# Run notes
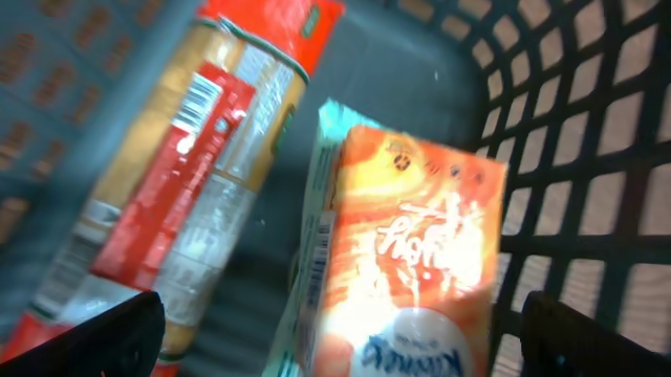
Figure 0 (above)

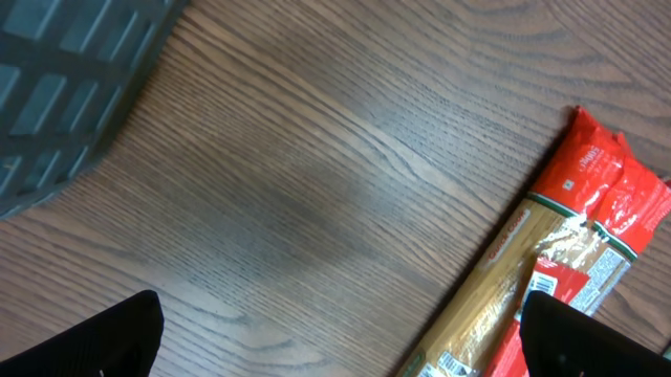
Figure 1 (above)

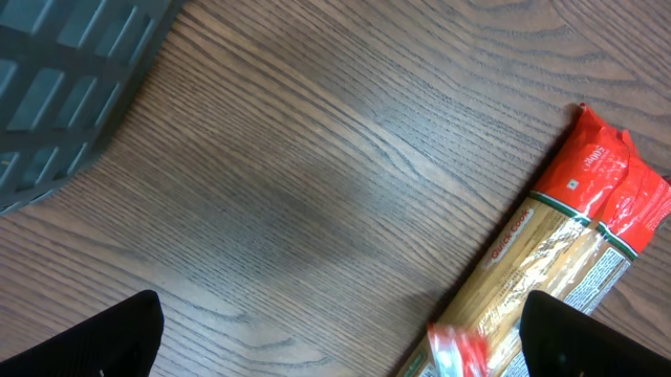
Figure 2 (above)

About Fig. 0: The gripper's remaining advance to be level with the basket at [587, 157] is 7 centimeters.
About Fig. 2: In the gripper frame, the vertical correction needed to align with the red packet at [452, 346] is 12 centimeters down.
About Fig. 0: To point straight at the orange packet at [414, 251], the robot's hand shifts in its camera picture up.
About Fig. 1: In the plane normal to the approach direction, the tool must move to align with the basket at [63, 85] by 11 centimeters left and 5 centimeters up.
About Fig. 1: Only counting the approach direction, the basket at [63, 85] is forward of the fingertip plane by 7 centimeters.
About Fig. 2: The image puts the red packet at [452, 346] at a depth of 23 centimeters.
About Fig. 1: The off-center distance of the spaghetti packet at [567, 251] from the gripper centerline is 14 centimeters right.
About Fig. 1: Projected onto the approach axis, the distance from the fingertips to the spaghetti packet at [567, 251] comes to 10 centimeters.
